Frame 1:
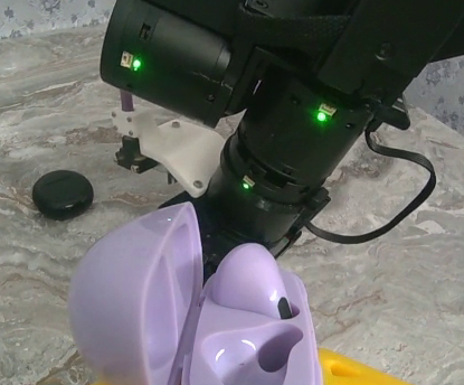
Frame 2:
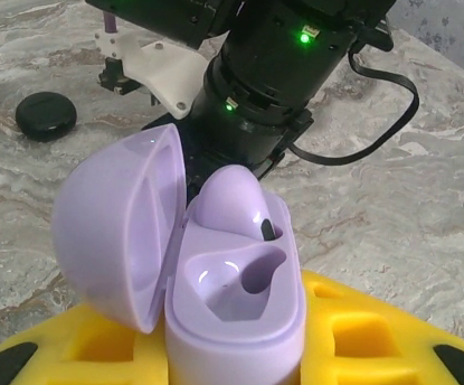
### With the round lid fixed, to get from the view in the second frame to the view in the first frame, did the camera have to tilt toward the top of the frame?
yes

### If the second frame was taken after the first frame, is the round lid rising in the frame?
yes

